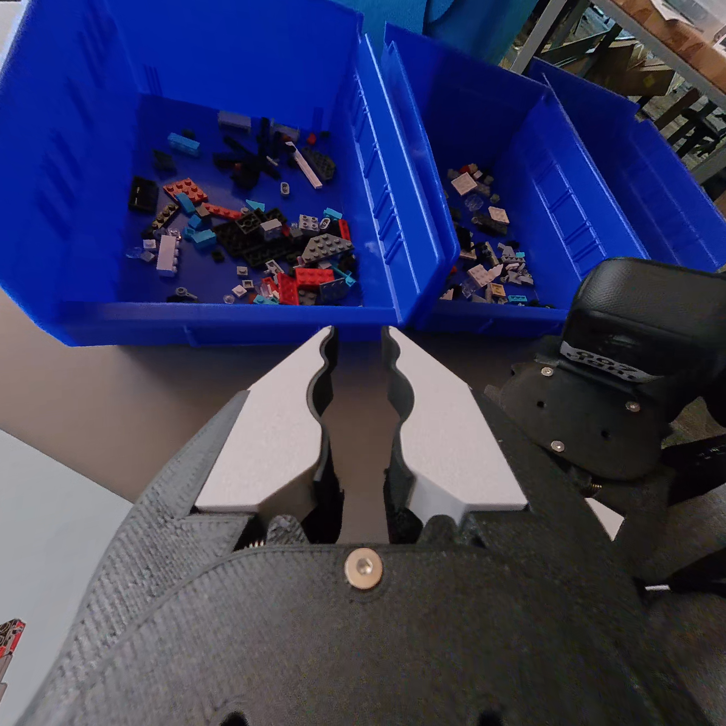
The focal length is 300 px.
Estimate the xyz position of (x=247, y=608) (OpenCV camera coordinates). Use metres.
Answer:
(-0.017, 0.037, 0.046)

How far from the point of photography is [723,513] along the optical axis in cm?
24.3

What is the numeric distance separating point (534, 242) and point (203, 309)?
1.208ft

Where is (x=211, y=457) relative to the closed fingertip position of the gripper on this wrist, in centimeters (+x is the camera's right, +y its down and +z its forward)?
(-3.7, 3.9, -7.9)

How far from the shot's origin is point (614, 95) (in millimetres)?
438

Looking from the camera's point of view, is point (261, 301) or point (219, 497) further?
point (261, 301)

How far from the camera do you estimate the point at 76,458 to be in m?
0.174

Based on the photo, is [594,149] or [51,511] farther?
[594,149]

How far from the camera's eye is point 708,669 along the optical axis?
199 millimetres

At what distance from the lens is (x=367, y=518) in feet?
0.692

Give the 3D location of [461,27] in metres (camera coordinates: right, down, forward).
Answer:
(0.101, -0.342, 0.310)

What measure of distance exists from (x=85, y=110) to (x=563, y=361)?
33.7 cm

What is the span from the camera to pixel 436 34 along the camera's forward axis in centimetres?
31.9

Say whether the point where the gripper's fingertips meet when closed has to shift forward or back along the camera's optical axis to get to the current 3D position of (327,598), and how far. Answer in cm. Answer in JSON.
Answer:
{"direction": "back", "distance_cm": 10.5}

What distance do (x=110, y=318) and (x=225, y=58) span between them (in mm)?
284

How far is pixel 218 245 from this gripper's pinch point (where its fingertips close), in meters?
0.178

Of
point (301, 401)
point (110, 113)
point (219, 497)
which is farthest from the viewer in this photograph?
point (110, 113)

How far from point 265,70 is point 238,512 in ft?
1.294

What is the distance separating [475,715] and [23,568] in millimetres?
221

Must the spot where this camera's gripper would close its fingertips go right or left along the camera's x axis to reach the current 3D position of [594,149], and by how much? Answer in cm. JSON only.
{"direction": "right", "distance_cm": 38.1}

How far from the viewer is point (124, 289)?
216 millimetres

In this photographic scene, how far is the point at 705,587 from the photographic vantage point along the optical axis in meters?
0.225

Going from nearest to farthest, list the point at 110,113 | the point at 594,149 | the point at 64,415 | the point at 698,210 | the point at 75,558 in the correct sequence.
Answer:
1. the point at 75,558
2. the point at 64,415
3. the point at 110,113
4. the point at 698,210
5. the point at 594,149

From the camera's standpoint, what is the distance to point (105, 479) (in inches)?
6.87

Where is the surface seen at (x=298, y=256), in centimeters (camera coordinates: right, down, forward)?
(-5.7, -9.4, 27.0)

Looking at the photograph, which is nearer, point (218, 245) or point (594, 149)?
point (218, 245)

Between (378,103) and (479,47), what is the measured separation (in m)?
0.186
